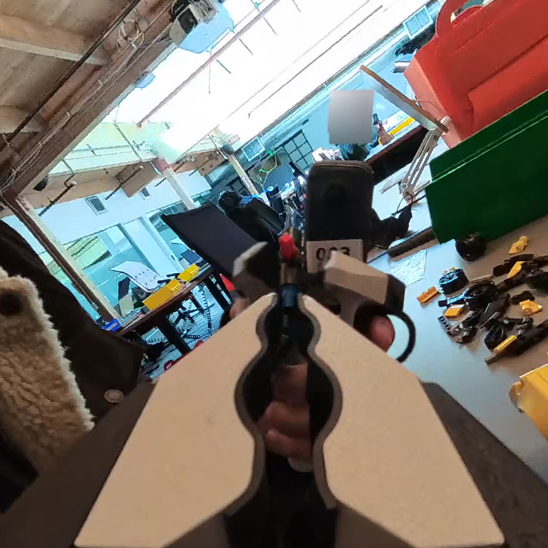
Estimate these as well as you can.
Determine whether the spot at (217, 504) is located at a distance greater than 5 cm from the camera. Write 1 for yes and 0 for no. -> 1
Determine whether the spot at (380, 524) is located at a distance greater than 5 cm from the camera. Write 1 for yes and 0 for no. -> 1
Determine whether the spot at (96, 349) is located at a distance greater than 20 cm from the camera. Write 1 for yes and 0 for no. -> 1
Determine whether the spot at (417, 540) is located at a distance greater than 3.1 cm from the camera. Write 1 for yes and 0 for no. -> 1
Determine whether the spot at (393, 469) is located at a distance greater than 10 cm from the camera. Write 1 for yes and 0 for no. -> 0
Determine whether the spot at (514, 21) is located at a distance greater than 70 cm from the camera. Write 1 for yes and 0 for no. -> 1
